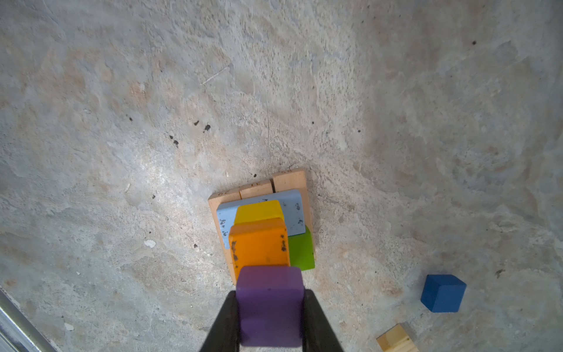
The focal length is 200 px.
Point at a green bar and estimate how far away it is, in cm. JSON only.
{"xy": [301, 251], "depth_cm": 14.9}
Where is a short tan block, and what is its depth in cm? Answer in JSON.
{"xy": [396, 339], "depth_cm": 20.3}
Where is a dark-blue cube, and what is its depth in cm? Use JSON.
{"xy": [443, 293], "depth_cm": 19.0}
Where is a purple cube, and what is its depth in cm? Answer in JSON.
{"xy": [270, 289], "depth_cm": 8.4}
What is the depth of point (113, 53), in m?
0.13
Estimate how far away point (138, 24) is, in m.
0.13
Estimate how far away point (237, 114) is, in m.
0.15
